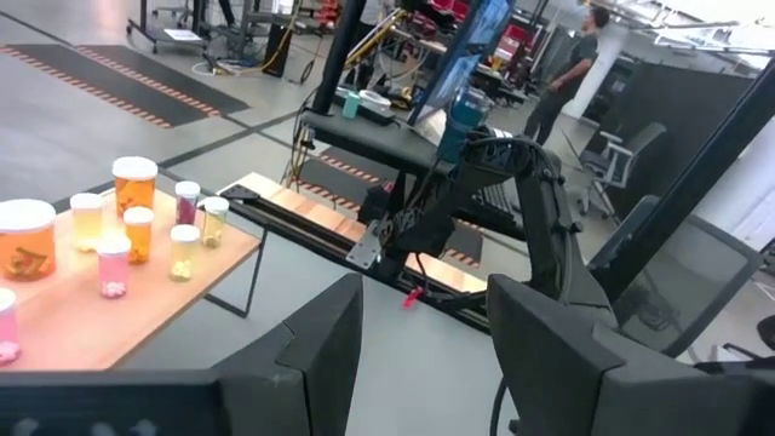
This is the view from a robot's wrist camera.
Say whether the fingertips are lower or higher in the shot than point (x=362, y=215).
lower

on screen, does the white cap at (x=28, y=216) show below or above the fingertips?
above

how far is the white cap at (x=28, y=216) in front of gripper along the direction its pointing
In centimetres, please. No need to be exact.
23

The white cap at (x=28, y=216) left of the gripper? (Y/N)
Y

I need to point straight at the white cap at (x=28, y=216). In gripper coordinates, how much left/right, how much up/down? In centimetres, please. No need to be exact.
left 34 and down 6

